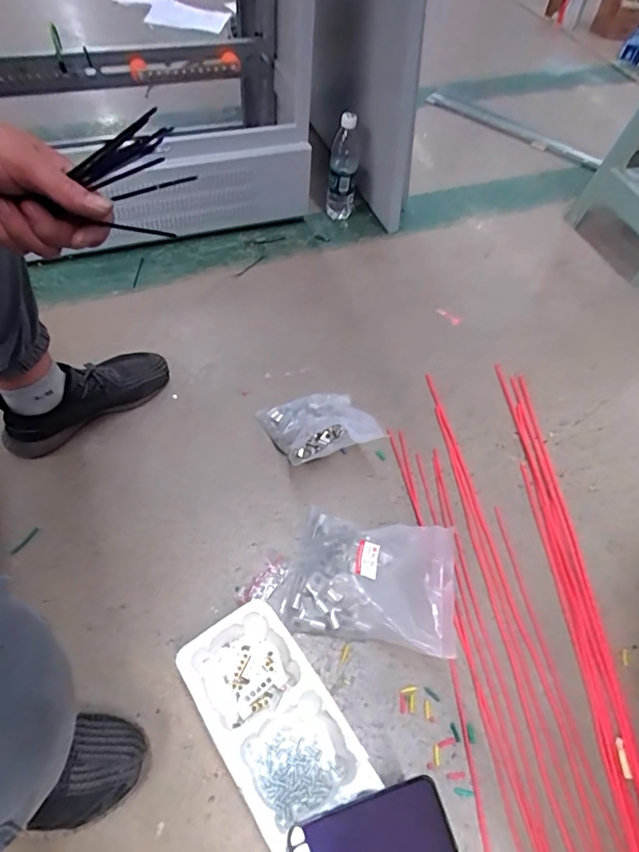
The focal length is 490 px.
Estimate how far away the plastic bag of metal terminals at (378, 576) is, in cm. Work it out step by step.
Edges: (279, 605), (454, 605)
Actual span ≈ 24.4 cm
Span in pixels = 454 - 279 = 175 px
Distance from the camera = focal length * actual span / span in pixels = 490 * 24.4 / 175 = 68.3 cm
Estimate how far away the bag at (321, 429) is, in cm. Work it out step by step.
Edges: (273, 444), (367, 413)
Actual span ≈ 16.5 cm
Span in pixels = sqrt((367 - 273)^2 + (444 - 413)^2) = 99 px
Distance from the camera = focal length * actual span / span in pixels = 490 * 16.5 / 99 = 81.7 cm
